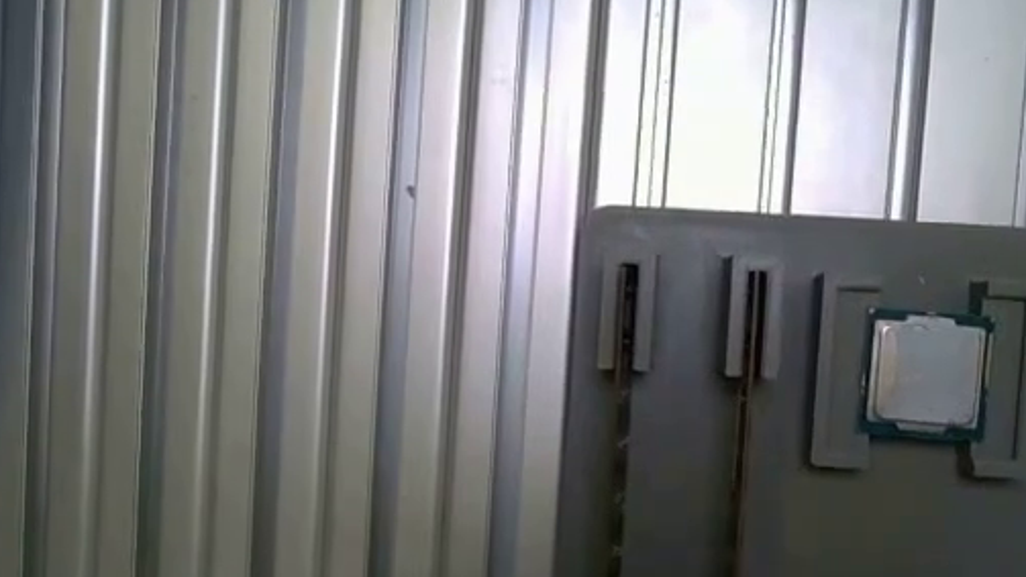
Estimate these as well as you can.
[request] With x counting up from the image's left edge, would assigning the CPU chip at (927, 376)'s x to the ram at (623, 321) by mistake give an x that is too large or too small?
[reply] Too large
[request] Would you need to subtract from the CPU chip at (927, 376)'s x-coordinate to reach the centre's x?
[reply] Yes
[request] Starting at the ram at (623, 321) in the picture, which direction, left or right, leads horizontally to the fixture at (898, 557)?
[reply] Right
